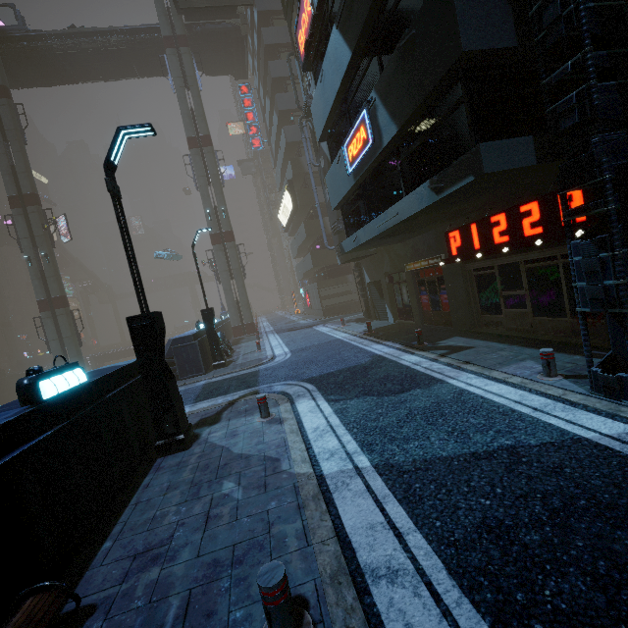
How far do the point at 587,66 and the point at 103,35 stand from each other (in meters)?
40.4

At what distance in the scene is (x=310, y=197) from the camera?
30391 mm

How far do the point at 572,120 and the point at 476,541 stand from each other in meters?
5.71

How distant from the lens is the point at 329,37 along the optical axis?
11.0 metres

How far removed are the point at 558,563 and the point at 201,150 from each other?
112ft

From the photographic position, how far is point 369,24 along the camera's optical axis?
8000 mm

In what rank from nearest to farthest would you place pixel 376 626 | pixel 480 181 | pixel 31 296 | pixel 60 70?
pixel 376 626
pixel 480 181
pixel 60 70
pixel 31 296

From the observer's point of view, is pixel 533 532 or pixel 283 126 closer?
pixel 533 532

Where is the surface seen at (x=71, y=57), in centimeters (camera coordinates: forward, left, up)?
(2958, 2288, 2417)

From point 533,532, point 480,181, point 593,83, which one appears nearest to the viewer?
point 533,532

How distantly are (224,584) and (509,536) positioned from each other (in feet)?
9.48

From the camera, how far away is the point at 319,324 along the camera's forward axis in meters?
25.8

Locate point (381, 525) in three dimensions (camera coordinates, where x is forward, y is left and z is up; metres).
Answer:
(3.53, -0.76, -2.38)

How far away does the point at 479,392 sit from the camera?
641 centimetres

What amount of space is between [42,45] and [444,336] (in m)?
41.8

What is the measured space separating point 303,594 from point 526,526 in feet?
7.44

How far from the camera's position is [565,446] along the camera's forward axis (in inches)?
164

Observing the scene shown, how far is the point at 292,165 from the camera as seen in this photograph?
30.0m

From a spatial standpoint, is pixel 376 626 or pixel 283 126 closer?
pixel 376 626

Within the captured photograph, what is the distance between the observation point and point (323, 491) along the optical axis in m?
4.39

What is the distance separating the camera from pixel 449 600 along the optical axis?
2594 millimetres

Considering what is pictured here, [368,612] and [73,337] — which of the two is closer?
[368,612]

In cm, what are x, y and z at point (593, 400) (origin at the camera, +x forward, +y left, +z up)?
(510, -453, -141)
